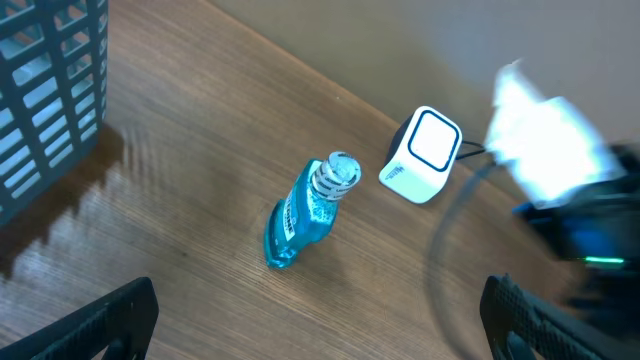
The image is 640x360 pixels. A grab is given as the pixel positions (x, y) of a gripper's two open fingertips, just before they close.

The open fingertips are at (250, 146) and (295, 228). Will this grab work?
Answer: No

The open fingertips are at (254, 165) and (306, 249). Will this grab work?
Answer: No

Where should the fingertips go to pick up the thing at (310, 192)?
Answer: [[303, 149], [350, 225]]

